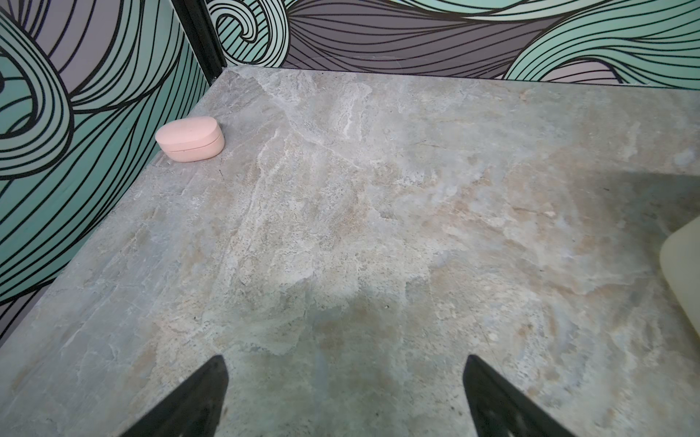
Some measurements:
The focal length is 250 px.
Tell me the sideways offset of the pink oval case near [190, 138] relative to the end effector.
Left by 15.1 centimeters
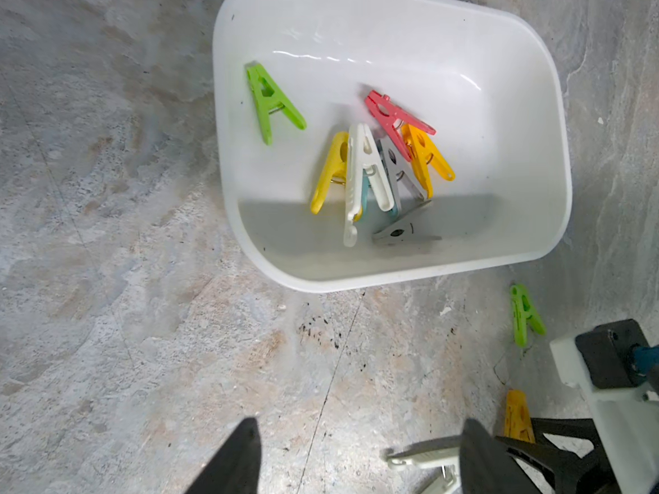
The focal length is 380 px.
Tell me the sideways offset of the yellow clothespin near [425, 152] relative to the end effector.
Right by 5.1 centimeters
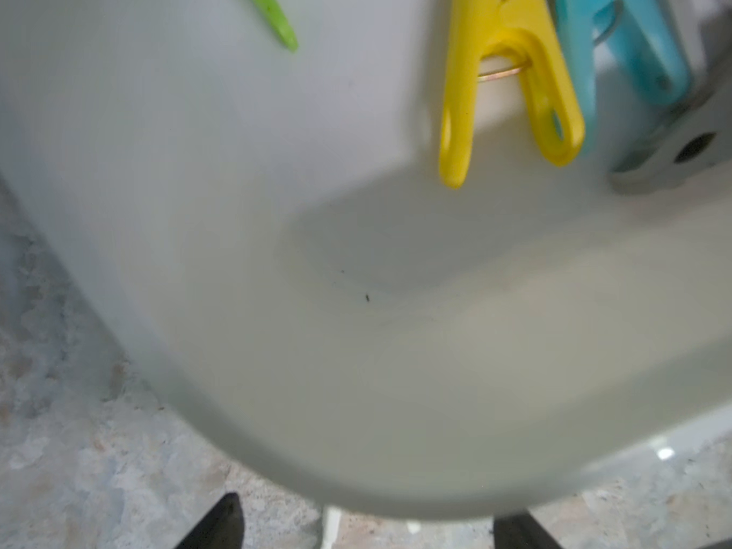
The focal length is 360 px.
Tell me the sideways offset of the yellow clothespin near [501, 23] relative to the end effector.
Right by 3.3 centimeters
